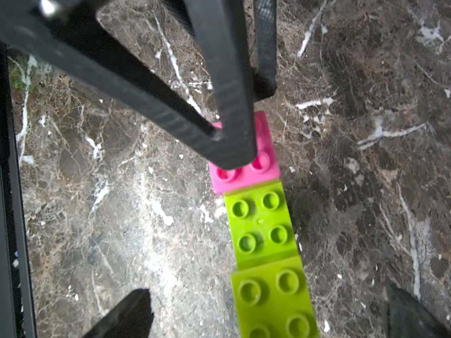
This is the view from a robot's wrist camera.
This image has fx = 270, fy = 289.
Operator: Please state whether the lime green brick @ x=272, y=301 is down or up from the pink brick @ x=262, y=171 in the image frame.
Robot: Down
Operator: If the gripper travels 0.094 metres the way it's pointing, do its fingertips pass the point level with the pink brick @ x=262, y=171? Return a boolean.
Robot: True
